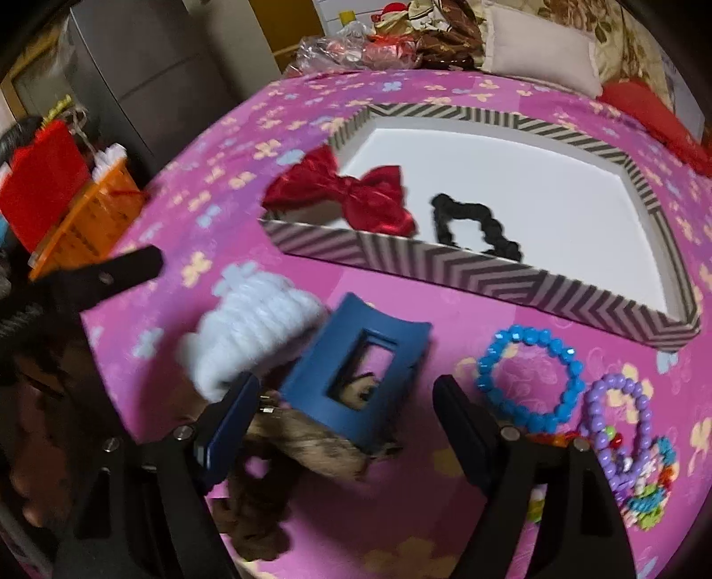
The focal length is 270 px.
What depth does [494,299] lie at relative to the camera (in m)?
0.147

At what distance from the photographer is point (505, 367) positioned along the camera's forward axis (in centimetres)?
12.6

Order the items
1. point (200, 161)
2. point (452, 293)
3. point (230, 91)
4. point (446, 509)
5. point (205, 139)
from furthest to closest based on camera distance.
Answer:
1. point (230, 91)
2. point (205, 139)
3. point (200, 161)
4. point (452, 293)
5. point (446, 509)

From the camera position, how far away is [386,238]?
0.143 metres

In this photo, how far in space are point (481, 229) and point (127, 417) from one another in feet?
1.092

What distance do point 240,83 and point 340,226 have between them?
1.737 metres

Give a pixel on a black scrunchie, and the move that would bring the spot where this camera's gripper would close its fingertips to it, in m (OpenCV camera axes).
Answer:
[472,223], offset (0.094, -0.097, 0.050)

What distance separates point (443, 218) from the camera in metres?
0.162

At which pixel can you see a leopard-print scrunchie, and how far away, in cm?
[312,441], 11.3 cm

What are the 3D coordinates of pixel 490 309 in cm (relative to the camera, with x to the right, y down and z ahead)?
(8.7, 0.3, 14.5)

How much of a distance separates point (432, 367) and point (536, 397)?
0.063 metres

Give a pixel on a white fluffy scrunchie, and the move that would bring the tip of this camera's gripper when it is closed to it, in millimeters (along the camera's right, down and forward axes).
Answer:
(254,339), offset (-42, -21, -9)

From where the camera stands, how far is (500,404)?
111 millimetres

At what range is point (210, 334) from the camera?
125 mm

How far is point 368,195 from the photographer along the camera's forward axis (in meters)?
0.186

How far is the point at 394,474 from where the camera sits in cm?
11.4

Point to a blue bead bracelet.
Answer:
(530,379)

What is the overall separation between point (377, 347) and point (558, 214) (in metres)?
0.185

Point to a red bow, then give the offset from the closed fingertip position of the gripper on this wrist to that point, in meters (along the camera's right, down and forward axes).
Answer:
[352,192], offset (0.005, -0.118, 0.057)

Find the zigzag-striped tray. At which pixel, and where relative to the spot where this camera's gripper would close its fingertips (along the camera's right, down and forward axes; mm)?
(445, 267), offset (56, -57, 14)

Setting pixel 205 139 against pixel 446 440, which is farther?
pixel 205 139

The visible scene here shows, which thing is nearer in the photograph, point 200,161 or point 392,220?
point 392,220

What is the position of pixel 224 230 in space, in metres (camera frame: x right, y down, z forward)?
(-0.126, -0.078, 0.262)
